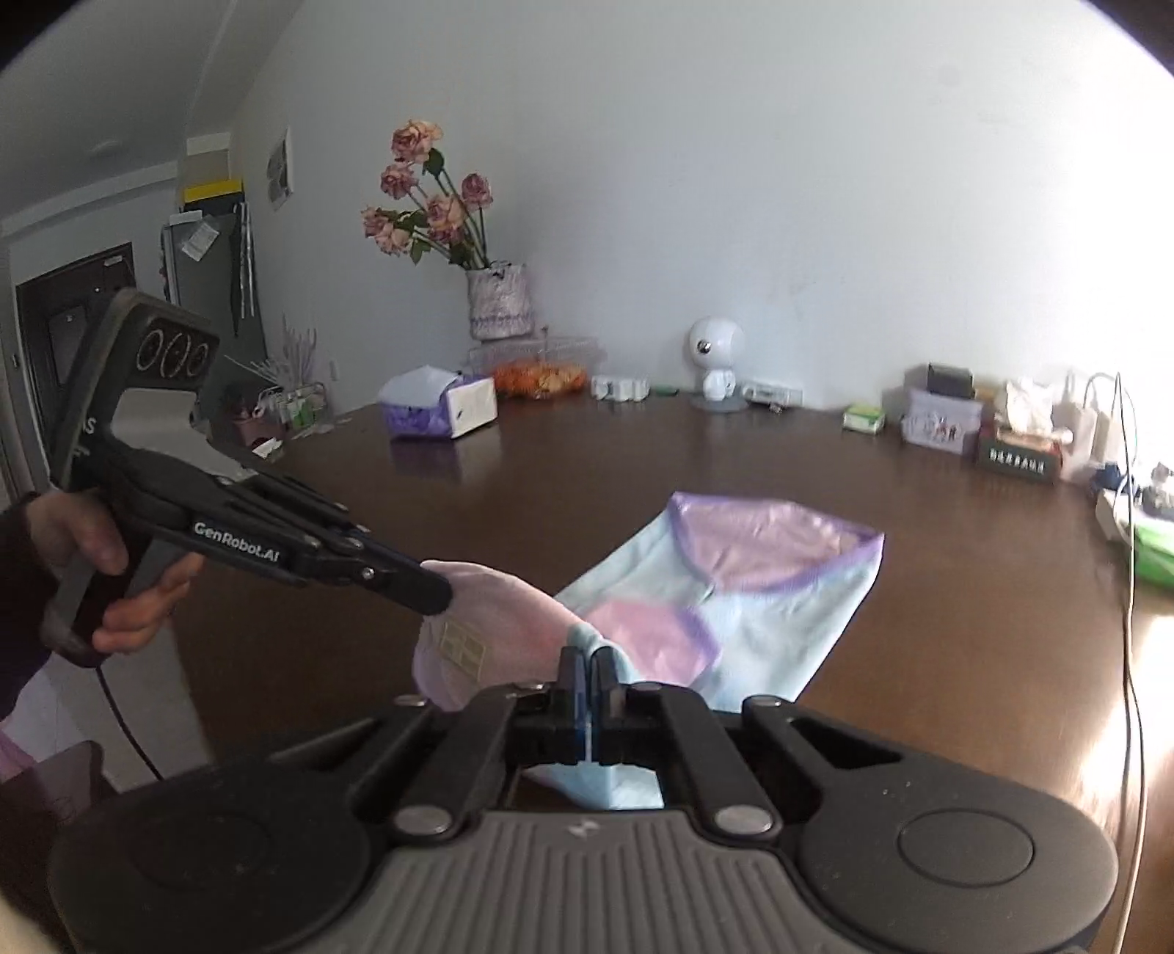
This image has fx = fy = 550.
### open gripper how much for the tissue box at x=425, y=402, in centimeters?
Around 9.4 cm.

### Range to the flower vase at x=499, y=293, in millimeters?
Around 987 mm.

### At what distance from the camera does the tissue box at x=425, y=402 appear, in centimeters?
Around 70.2 cm.

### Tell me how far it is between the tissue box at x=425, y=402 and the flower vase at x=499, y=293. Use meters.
Around 0.411 m.

